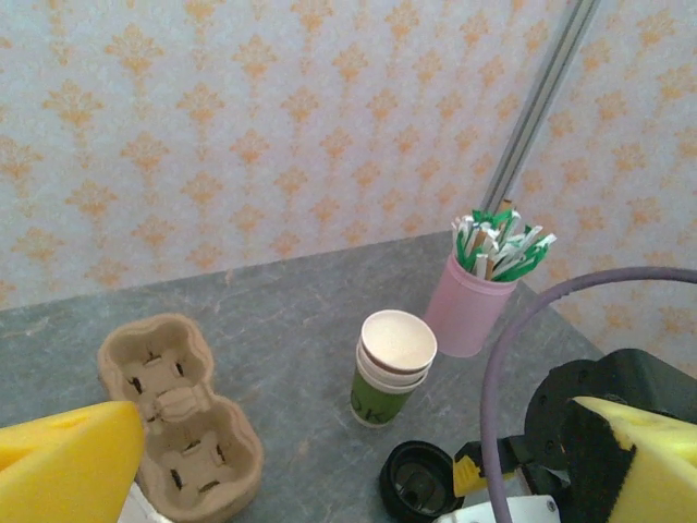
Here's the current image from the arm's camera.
Depth-wise, which is further back, point <466, 199> or point <98, 170>? Answer in a sentence. Answer: Seen from the camera, of point <466, 199> and point <98, 170> the further one is point <466, 199>.
Camera-to-point <242, 290> range? Answer in a sentence. Answer: By my estimate, point <242, 290> is 70.8 centimetres from the camera.
What's the distance from my viewpoint to point <83, 167>? Answer in a sentence. Answer: Relative to the camera, point <83, 167> sits at a depth of 53.3 centimetres.
Between point <466, 199> and point <628, 291>, how far is it? Answer in a sentence. Answer: The distance from point <628, 291> to point <466, 199> is 35.6 centimetres.
Identify the one closer to the camera: point <230, 506> or point <74, 96>. Answer in a sentence. Answer: In this photo, of point <230, 506> and point <74, 96>, the one closer to the camera is point <230, 506>.
please estimate depth for point <628, 291>
Answer in a sentence. Answer: The z-distance from the camera to point <628, 291> is 75.4 centimetres.
Between point <74, 96> and point <98, 170>, how far is it? Answer in a sentence. Answer: Measured in 3D, the distance from point <98, 170> to point <74, 96> is 9.4 centimetres.
